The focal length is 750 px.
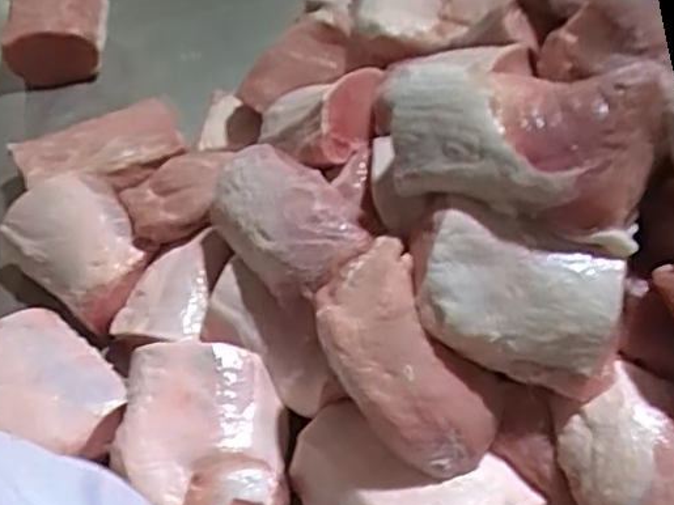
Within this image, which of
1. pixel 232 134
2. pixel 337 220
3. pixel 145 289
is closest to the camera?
pixel 337 220

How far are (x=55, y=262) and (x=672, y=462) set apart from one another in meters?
0.575

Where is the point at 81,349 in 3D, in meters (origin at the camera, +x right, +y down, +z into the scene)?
(-0.232, 0.088, 0.687)

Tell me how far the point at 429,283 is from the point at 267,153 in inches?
9.60

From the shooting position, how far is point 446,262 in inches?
22.07

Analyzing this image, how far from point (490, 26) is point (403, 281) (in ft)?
1.020

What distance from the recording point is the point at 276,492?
1.980 feet

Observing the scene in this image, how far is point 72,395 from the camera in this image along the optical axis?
0.636m

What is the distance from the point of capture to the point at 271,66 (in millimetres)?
856

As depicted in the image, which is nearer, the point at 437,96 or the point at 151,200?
the point at 437,96

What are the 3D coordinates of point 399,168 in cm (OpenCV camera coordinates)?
(5.0, -6.7, 60.1)

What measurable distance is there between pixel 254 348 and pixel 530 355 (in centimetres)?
24.4

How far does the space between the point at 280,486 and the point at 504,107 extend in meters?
0.345

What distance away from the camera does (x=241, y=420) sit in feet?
2.037

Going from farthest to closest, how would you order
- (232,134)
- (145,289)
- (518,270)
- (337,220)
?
(232,134), (145,289), (337,220), (518,270)

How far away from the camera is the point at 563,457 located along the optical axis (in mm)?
567

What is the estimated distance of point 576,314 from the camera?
537 millimetres

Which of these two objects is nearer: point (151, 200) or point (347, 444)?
point (347, 444)

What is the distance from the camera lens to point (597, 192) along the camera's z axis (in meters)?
0.538

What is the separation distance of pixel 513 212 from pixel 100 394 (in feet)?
1.229

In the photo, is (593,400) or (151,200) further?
(151,200)

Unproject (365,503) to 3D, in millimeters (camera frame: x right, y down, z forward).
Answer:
(22, 189, 571)

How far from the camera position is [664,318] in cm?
57.5
